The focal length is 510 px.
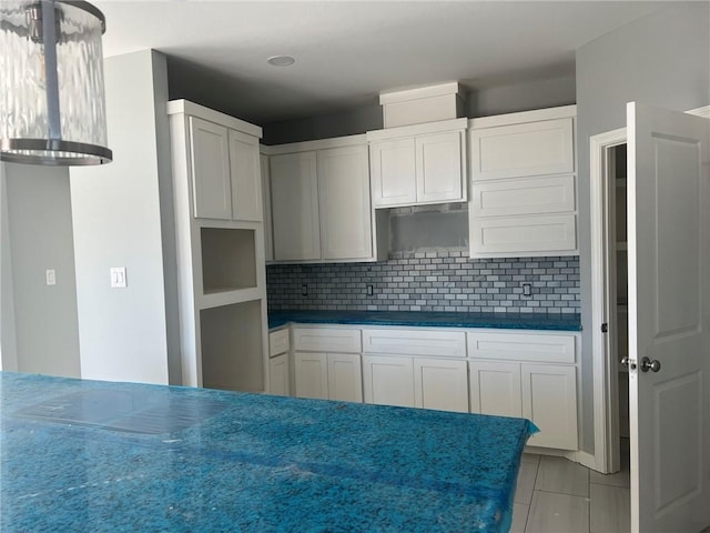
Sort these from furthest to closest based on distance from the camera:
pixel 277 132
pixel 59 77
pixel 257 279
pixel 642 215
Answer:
pixel 277 132 → pixel 257 279 → pixel 642 215 → pixel 59 77

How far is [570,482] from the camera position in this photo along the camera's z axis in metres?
3.03

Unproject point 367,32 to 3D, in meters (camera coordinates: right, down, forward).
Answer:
(0.07, -1.29, 2.81)

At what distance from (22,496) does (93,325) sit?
2.24 m

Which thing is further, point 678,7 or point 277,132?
point 277,132

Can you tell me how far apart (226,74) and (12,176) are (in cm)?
175

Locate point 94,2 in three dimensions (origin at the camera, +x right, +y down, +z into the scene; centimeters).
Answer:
(-119, -121, 234)

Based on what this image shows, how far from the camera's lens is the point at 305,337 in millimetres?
3988

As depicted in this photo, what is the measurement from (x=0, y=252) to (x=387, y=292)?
2.90 m

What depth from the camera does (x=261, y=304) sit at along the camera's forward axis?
145 inches

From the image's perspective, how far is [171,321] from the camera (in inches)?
118

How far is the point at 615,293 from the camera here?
317cm

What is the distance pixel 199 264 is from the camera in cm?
303

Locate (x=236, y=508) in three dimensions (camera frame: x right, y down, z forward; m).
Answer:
(-0.23, 0.47, 1.00)

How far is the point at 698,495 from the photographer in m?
2.47

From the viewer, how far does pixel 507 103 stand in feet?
12.9

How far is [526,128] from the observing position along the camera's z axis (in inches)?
138

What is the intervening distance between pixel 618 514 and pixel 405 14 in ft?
9.20

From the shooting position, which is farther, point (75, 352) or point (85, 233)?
point (75, 352)

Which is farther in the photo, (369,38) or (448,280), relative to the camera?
(448,280)

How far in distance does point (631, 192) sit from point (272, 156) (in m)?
2.93

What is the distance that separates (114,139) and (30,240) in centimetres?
137

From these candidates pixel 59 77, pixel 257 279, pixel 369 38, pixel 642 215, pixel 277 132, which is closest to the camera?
pixel 59 77
